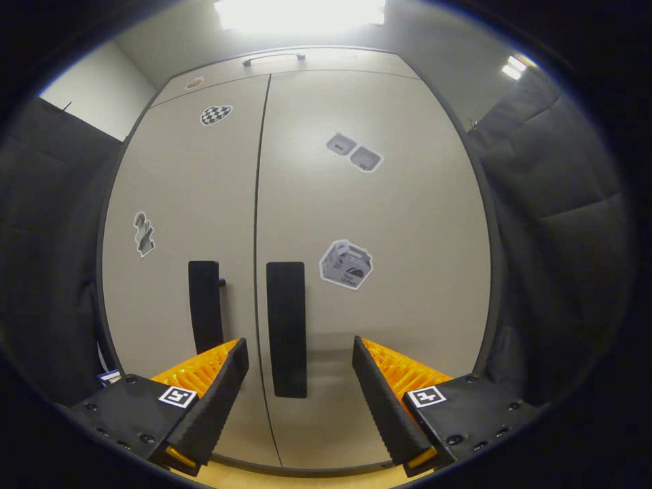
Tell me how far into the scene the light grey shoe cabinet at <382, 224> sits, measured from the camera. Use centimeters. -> 20.1 centimeters
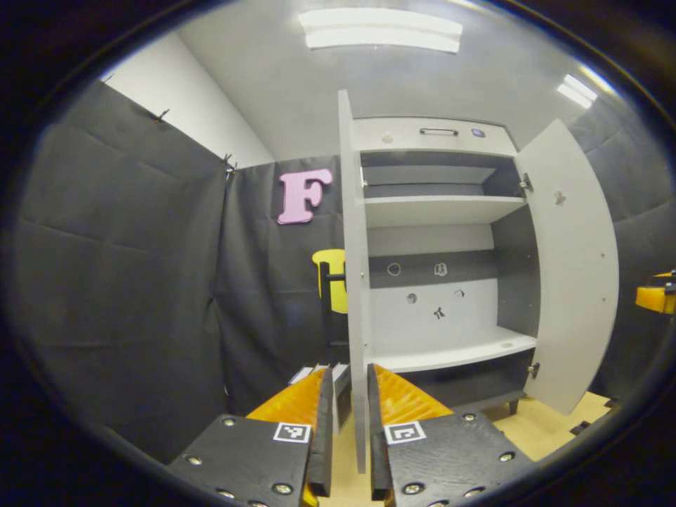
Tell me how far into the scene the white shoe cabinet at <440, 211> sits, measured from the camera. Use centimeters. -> 35.3 centimeters
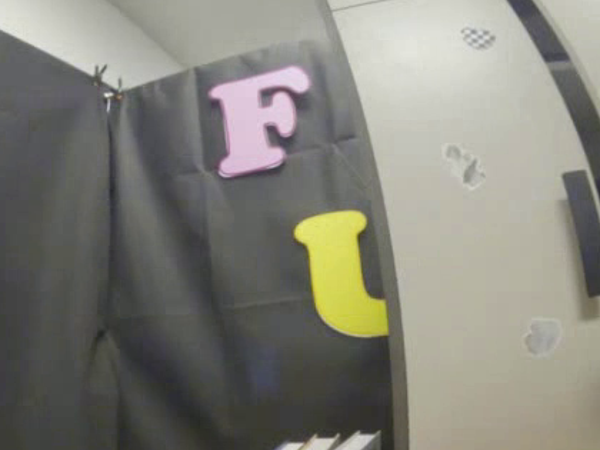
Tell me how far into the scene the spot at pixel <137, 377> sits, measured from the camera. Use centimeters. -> 106.8 centimeters
